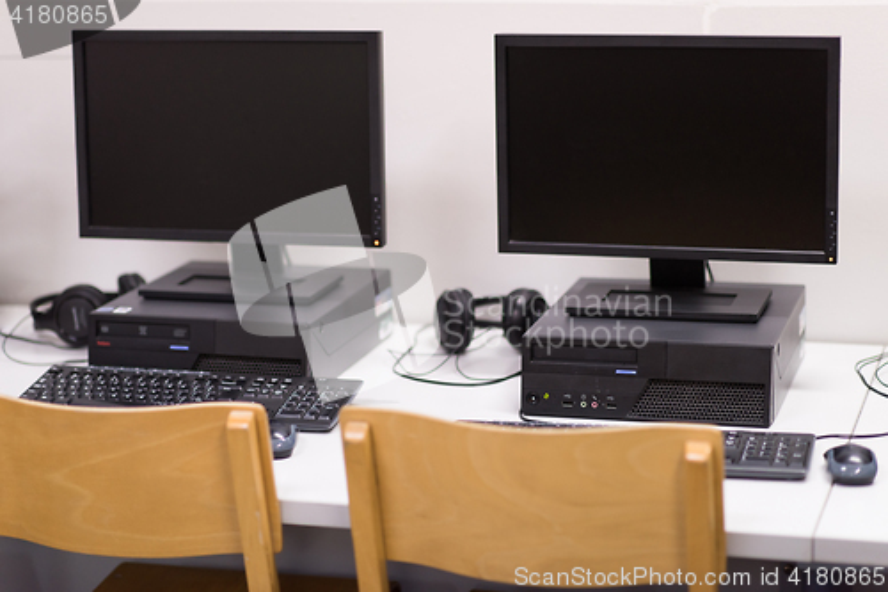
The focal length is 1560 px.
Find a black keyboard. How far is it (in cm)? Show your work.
Location: (737, 448)
Endpoints: (467, 420), (808, 459)
Size in the image = √((808 - 467)² + (459 - 420)²) = 343 px
True size ≈ 42.7 cm
Depth = focal length · true size / size in the image = 1560 · 42.7 / 343 = 194.2 cm
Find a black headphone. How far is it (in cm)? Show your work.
Location: (77, 308)
Endpoints: (34, 328), (142, 280)
Size in the image = √((142 - 34)² + (328 - 280)²) = 118 px
True size ≈ 18.8 cm
Depth = focal length · true size / size in the image = 1560 · 18.8 / 118 = 248.5 cm
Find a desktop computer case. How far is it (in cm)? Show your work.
Location: (228, 336)
Endpoints: (89, 340), (391, 326)
Size in the image = √((391 - 89)² + (340 - 326)²) = 302 px
True size ≈ 45.0 cm
Depth = focal length · true size / size in the image = 1560 · 45.0 / 302 = 232.5 cm
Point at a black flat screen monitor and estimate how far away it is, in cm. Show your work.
Location: (670, 150)
Endpoints: (499, 139), (837, 157)
Size in the image = √((837 - 499)² + (157 - 139)²) = 338 px
True size ≈ 47.2 cm
Depth = focal length · true size / size in the image = 1560 · 47.2 / 338 = 217.8 cm
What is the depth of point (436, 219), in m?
2.546
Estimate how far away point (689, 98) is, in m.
2.152
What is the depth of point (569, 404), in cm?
213.3
